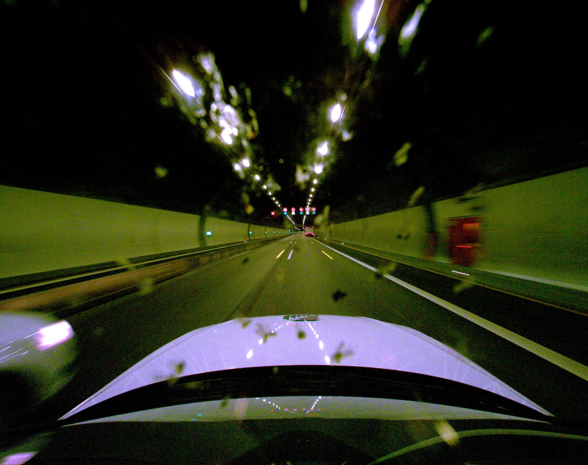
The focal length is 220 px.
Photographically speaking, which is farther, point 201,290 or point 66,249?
point 66,249

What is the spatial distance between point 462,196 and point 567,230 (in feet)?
12.4

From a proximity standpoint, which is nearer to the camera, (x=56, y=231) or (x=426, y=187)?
(x=56, y=231)

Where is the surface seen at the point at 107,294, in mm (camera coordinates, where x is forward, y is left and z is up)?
(4945, 4279, -1401)

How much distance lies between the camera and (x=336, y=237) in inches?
1646

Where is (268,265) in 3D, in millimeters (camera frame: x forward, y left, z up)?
(10132, 1367, -1576)

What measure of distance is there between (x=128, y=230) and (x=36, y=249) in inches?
176

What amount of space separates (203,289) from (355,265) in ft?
22.2

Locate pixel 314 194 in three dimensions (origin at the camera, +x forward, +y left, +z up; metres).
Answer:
(33.68, -2.54, 5.53)

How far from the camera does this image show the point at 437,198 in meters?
10.9

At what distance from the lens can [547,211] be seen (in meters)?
6.28

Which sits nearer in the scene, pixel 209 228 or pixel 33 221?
pixel 33 221

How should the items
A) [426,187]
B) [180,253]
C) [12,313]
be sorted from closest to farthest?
[12,313], [426,187], [180,253]

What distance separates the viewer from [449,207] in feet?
33.7

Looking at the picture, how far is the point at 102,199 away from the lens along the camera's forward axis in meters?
10.6

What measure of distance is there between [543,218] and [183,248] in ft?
66.5

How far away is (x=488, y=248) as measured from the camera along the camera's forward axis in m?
8.20

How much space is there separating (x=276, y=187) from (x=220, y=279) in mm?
25720

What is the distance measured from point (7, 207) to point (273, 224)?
67.4 meters

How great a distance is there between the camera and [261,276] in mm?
7696

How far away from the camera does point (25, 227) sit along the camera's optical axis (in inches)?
307

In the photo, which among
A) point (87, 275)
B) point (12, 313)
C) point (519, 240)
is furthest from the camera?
point (87, 275)

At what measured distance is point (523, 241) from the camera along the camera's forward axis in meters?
6.94
